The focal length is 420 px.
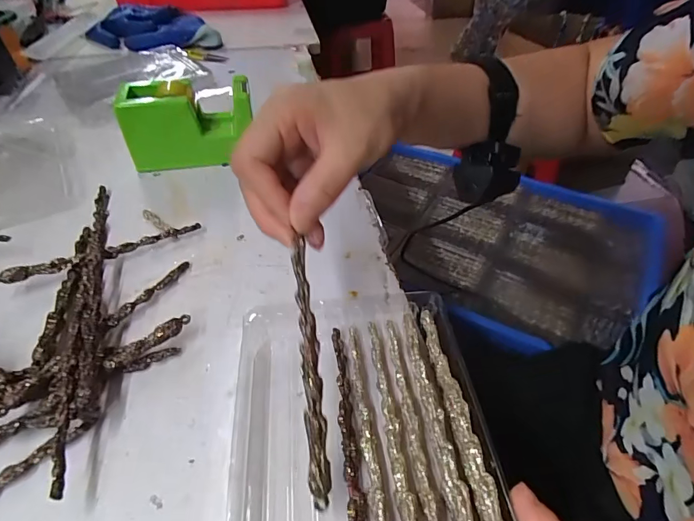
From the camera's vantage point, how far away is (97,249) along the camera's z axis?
34.2cm

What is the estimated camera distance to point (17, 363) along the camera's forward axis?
0.286 meters

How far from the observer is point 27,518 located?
0.221 metres

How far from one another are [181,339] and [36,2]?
0.776 m

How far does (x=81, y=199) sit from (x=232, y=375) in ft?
0.866

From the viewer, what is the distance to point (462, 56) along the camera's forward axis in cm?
232.2

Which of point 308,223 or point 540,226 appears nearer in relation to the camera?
point 308,223

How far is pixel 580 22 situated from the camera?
1.573 metres

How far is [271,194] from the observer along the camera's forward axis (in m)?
0.237

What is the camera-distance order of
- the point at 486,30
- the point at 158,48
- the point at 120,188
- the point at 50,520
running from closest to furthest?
the point at 50,520
the point at 120,188
the point at 158,48
the point at 486,30

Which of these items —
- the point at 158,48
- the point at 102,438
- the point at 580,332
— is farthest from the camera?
the point at 580,332

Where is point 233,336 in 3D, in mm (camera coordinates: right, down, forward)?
(-81, 54, 301)

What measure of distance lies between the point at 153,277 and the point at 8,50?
499 mm

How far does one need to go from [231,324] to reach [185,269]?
7.4 centimetres

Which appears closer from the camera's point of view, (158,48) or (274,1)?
(158,48)

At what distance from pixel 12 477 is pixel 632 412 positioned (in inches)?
14.65

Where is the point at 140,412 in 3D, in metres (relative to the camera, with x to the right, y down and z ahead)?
(-0.130, 0.095, 0.265)

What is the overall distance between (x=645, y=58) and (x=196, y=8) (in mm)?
858

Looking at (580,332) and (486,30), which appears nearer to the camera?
(580,332)

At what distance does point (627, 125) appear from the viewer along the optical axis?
325 millimetres

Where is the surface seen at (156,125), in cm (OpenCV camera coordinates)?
(-18.8, -13.3, 41.5)

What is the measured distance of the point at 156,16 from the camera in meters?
0.682

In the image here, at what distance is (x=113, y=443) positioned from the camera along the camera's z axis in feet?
0.823
